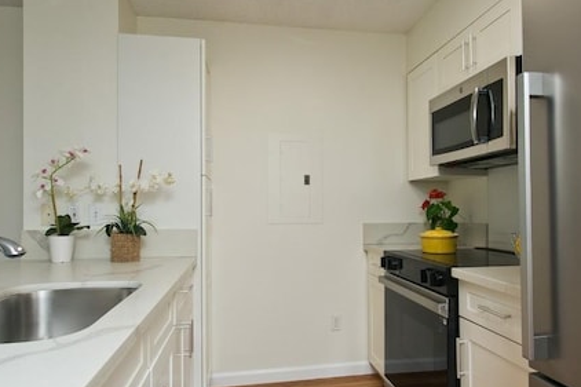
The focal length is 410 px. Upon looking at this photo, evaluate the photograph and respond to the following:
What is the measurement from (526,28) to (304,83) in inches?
77.2

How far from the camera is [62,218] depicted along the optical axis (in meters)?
2.12

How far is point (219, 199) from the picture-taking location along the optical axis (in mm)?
2740

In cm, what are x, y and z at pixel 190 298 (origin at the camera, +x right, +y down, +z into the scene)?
(-50, 53, 207)

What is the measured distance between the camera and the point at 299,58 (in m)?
2.86

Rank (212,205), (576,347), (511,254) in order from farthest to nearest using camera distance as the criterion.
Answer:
1. (212,205)
2. (511,254)
3. (576,347)

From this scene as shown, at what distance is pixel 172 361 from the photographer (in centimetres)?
153

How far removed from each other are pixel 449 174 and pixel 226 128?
1469mm

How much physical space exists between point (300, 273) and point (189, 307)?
953 mm

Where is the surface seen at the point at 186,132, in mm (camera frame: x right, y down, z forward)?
(-569, -330, 2299)

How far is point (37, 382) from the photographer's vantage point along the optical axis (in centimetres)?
60

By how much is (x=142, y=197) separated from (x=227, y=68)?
1.07 m

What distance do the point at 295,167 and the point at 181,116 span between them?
33.7 inches

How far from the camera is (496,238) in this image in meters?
2.32

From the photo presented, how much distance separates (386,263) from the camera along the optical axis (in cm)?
227

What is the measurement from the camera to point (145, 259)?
7.14 ft

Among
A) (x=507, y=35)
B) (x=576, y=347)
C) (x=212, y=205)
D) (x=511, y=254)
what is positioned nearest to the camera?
(x=576, y=347)

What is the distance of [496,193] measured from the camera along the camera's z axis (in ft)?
7.68

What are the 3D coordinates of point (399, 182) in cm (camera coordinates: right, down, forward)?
(80, -8, 291)

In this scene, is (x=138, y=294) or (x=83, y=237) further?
(x=83, y=237)

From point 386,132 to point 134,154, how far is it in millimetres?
1682

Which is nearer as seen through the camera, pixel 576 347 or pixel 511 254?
pixel 576 347

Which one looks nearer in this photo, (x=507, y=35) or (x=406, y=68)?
(x=507, y=35)
